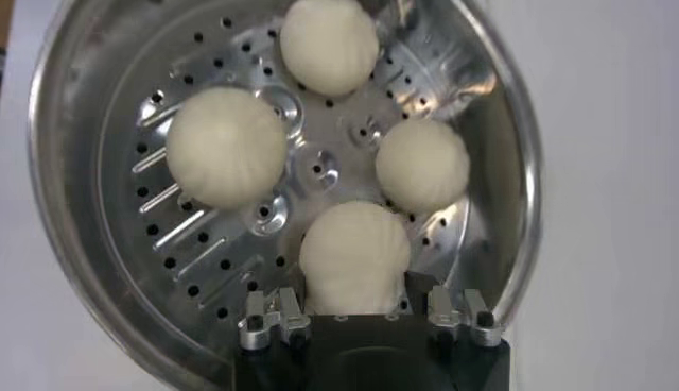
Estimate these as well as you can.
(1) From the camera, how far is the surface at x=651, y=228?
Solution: 369 mm
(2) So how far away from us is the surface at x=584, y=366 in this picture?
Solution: 362 mm
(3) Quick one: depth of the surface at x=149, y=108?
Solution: 229 mm
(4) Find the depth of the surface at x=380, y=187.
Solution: 278 mm
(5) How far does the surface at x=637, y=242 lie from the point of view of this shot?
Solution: 373 mm
